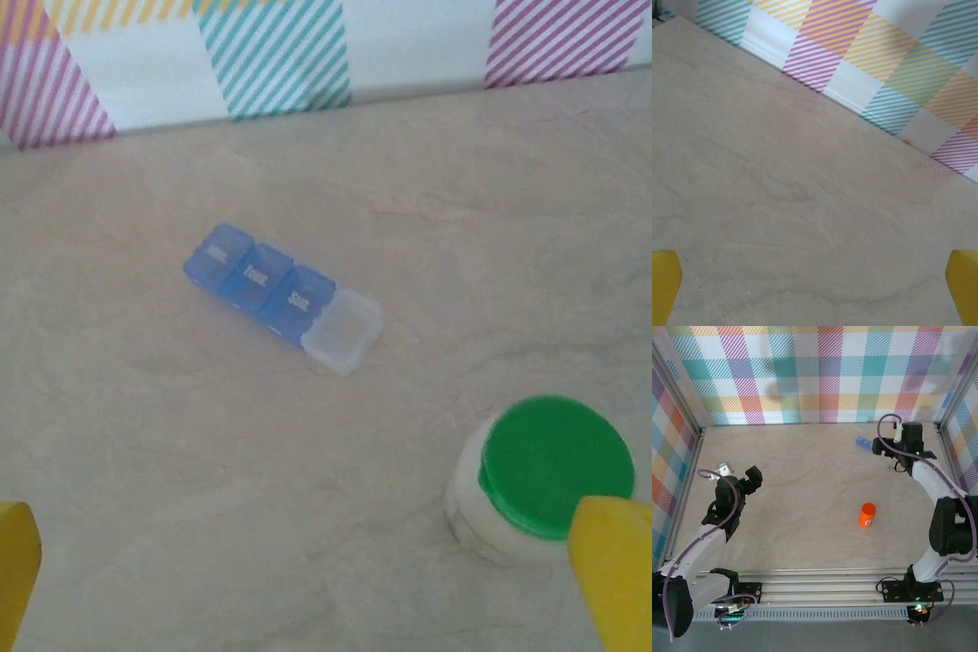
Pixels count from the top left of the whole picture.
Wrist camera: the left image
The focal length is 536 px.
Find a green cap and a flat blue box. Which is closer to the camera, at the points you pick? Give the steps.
Green cap: at (539, 476), depth ≈ 15.1 cm
Flat blue box: at (280, 296), depth ≈ 28.8 cm
Compare the depths: 15.1 < 28.8
Closer to the camera: green cap
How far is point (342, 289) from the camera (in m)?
0.283
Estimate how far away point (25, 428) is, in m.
0.307
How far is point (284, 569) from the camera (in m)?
0.251
